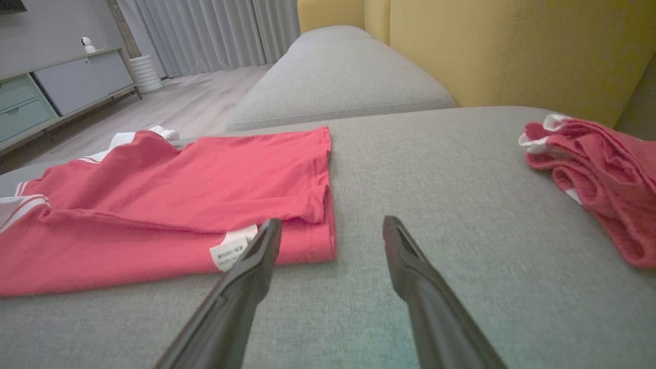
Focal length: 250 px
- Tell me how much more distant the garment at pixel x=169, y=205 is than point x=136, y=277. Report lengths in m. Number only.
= 0.056
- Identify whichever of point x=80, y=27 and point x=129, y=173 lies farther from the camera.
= point x=80, y=27
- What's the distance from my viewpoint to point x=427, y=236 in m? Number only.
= 0.182
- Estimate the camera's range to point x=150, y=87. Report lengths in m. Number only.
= 2.767
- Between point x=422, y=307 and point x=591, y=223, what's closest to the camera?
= point x=422, y=307
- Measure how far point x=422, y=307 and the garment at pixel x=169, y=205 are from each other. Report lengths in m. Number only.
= 0.240
